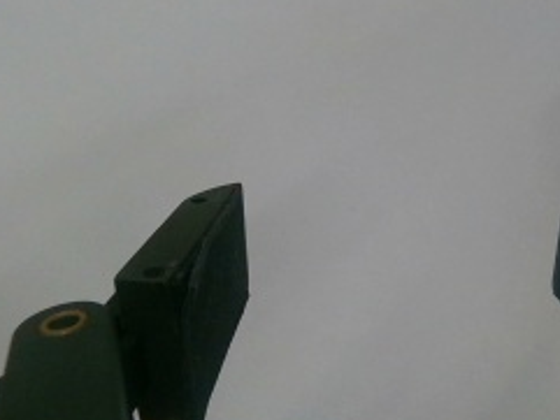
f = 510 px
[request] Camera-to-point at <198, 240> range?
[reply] 8.2 centimeters
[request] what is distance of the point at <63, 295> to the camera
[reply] 21.8 centimeters
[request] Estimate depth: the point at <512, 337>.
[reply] 21.8 centimeters
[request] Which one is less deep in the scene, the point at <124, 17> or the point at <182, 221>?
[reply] The point at <182, 221>
